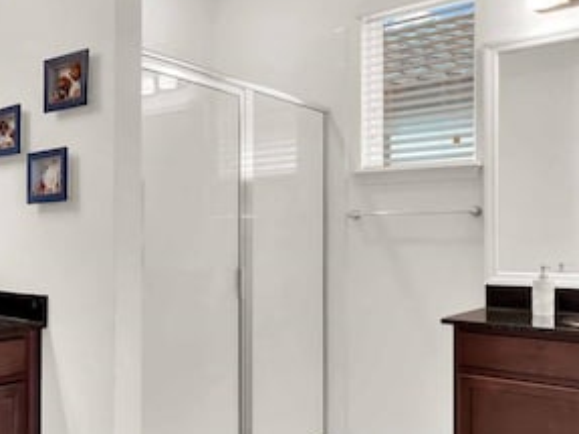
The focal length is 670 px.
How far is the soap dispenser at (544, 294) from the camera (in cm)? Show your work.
Edges: (543, 266), (543, 328)
True span ≈ 24.4 cm
Span in the image = 328 - 266 = 62 px
Distance from the camera = focal length × true span / span in the image = 670 × 24.4 / 62 = 263.7 cm
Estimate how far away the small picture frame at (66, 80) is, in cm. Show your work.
Edges: (66, 53), (66, 110)
True span ≈ 20.4 cm
Span in the image = 110 - 53 = 57 px
Distance from the camera = focal length × true span / span in the image = 670 × 20.4 / 57 = 239.8 cm
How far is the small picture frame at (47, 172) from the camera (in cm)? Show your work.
Edges: (47, 149), (47, 204)
True span ≈ 20.3 cm
Span in the image = 204 - 149 = 55 px
Distance from the camera = focal length × true span / span in the image = 670 × 20.3 / 55 = 247.3 cm
